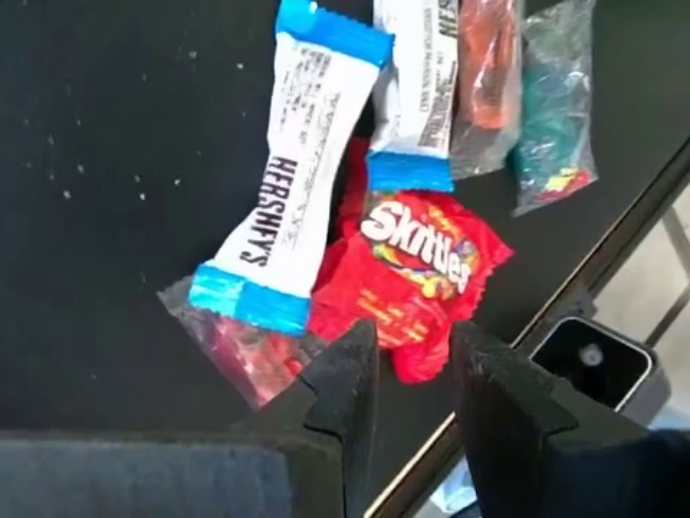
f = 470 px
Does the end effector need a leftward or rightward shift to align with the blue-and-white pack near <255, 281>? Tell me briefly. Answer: It's left for the blue-and-white pack near <255, 281>.
